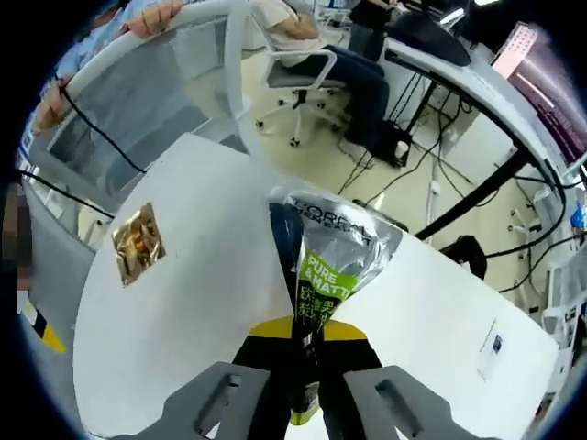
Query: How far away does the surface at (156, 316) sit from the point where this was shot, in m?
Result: 0.111
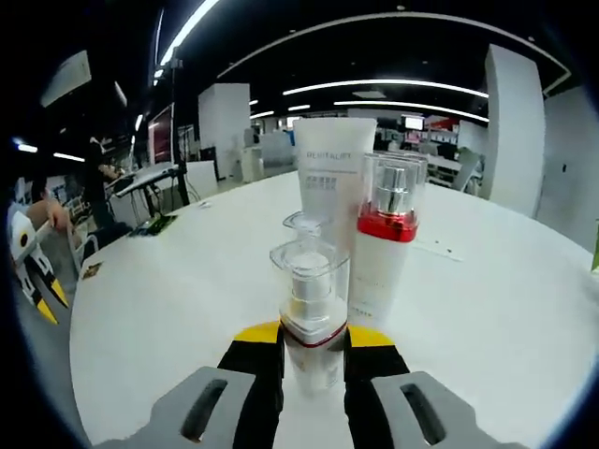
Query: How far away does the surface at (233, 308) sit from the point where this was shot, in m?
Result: 0.215
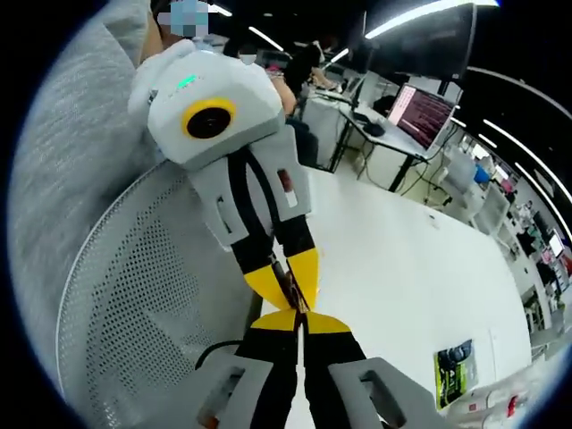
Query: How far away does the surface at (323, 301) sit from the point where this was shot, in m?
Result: 0.238
